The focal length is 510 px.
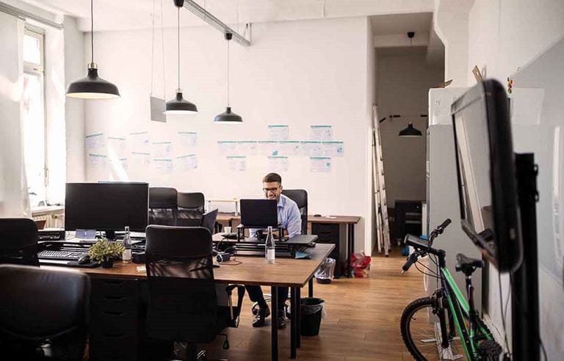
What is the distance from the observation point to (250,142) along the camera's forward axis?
7.56m

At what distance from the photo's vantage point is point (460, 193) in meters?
2.22

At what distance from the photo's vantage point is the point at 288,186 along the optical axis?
7488 mm

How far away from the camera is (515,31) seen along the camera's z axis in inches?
142

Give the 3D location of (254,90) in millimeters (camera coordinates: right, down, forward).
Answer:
(-404, -1321, 7535)

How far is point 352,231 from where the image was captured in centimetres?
682

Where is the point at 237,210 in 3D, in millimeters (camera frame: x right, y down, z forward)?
(-640, 428, 7391)

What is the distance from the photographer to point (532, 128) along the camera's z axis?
9.79 ft

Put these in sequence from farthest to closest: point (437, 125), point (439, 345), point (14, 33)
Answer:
1. point (14, 33)
2. point (437, 125)
3. point (439, 345)

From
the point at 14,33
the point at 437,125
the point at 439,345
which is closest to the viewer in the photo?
the point at 439,345

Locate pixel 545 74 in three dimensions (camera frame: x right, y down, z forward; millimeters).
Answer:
(1375, -554, 2682)

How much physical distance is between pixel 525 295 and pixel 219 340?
10.6 feet

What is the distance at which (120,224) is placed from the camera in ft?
13.6

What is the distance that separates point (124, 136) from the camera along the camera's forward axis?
798 cm

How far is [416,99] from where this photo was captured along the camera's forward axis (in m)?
10.0

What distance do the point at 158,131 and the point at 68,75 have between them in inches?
61.0

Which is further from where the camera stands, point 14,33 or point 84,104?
point 84,104

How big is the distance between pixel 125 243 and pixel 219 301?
93 cm

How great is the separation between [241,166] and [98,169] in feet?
7.72

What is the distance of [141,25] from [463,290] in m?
5.91

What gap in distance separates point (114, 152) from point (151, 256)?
5.23 m

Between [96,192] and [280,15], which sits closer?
[96,192]
